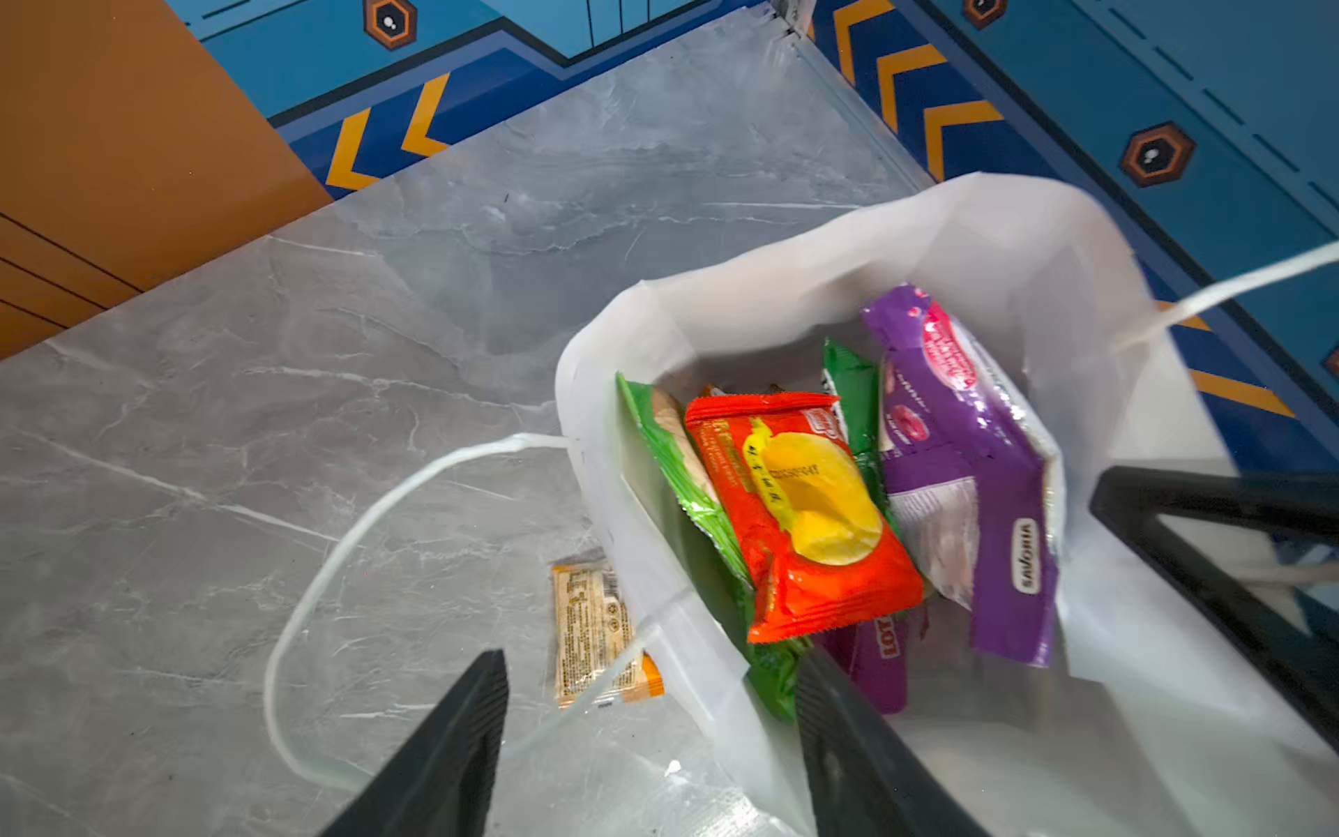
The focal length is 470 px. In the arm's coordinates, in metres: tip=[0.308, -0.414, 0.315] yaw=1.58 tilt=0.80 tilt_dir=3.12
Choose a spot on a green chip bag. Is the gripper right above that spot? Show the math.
Green chip bag: at (727, 591)
Going straight down, the gripper lands at: (644, 642)
Offset right in the image ≈ 0.039 m
Offset up in the image ≈ 0.015 m
Image right, in the arm's axes = (cos(yaw), sin(yaw)) = (cos(1.58), sin(1.58)) = (-0.009, 1.000)
Image up, in the arm's axes = (-sin(yaw), cos(yaw)) = (-1.000, -0.009)
Move = offset right * image right + offset up * image up = 0.039 * (-0.009, 1.000) + 0.015 * (-1.000, -0.009) = (-0.015, 0.039) m
New position = tip + move = (0.308, -0.414) + (-0.015, 0.039) = (0.293, -0.375) m
Distance to move = sqrt((-0.015)^2 + 0.039^2) = 0.042 m
Lined up (within 0.02 m)? 0.042 >= 0.02, so no
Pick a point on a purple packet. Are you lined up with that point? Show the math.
Purple packet: at (973, 475)
Going straight down, the gripper lands at: (644, 642)
Offset right in the image ≈ 0.126 m
Offset up in the image ≈ 0.053 m
Image right, in the arm's axes = (cos(yaw), sin(yaw)) = (cos(1.58), sin(1.58)) = (-0.009, 1.000)
Image up, in the arm's axes = (-sin(yaw), cos(yaw)) = (-1.000, -0.009)
Move = offset right * image right + offset up * image up = 0.126 * (-0.009, 1.000) + 0.053 * (-1.000, -0.009) = (-0.054, 0.126) m
New position = tip + move = (0.308, -0.414) + (-0.054, 0.126) = (0.254, -0.288) m
Distance to move = sqrt((-0.054)^2 + 0.126^2) = 0.137 m
Lined up (within 0.02 m)? 0.137 >= 0.02, so no
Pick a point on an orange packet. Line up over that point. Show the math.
Orange packet: at (834, 573)
Going straight down, the gripper lands at: (644, 642)
Offset right in the image ≈ 0.078 m
Offset up in the image ≈ 0.020 m
Image right, in the arm's axes = (cos(yaw), sin(yaw)) = (cos(1.58), sin(1.58)) = (-0.009, 1.000)
Image up, in the arm's axes = (-sin(yaw), cos(yaw)) = (-1.000, -0.009)
Move = offset right * image right + offset up * image up = 0.078 * (-0.009, 1.000) + 0.020 * (-1.000, -0.009) = (-0.021, 0.078) m
New position = tip + move = (0.308, -0.414) + (-0.021, 0.078) = (0.287, -0.336) m
Distance to move = sqrt((-0.021)^2 + 0.078^2) = 0.081 m
Lined up before moving (within 0.02 m)? 0.081 >= 0.02, so no
